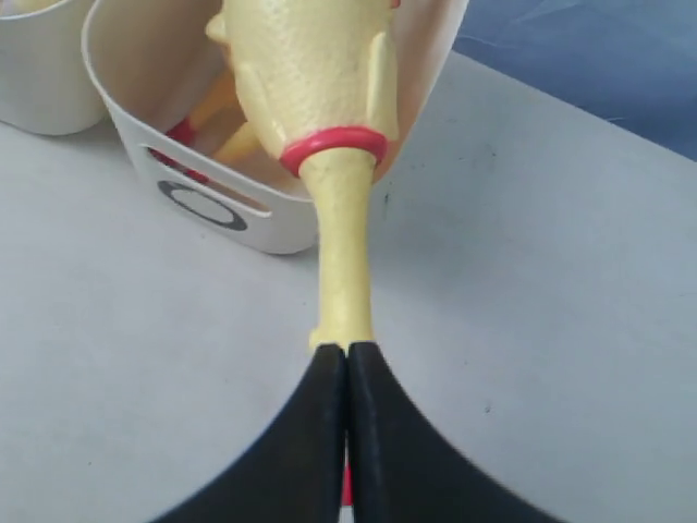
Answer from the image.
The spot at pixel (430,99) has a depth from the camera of 0.505 m.
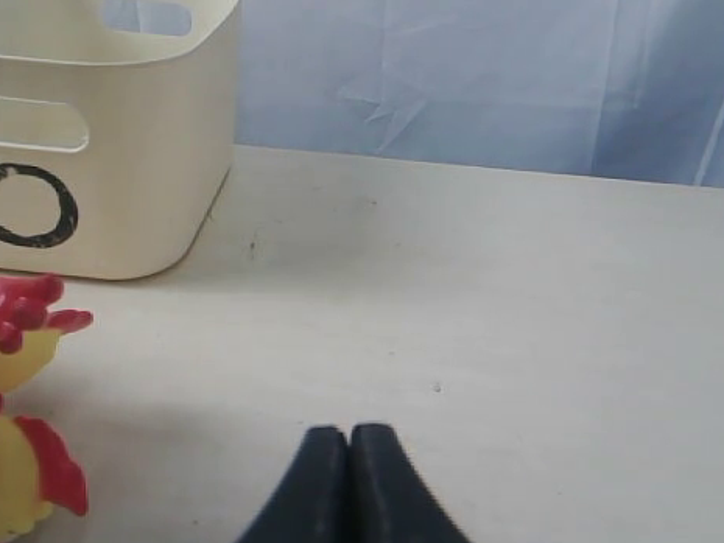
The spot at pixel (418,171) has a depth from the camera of 0.669 m.
